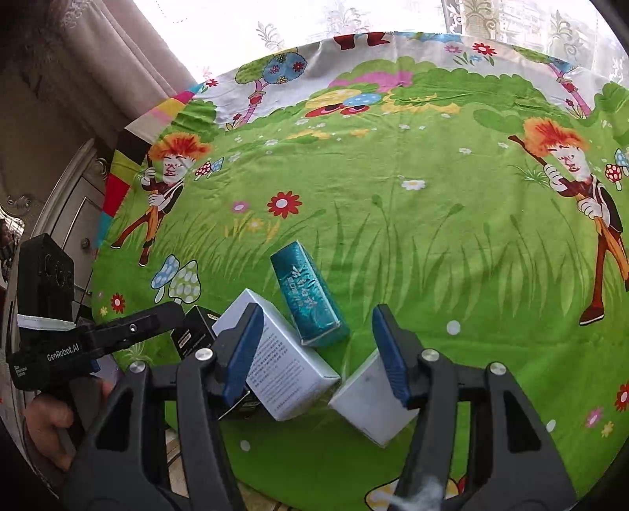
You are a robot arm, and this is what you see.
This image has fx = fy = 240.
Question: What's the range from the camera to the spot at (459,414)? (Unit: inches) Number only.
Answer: 4

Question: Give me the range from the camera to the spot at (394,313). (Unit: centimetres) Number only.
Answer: 15

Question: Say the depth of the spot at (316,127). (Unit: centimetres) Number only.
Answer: 29

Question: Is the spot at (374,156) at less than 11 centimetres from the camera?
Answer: no

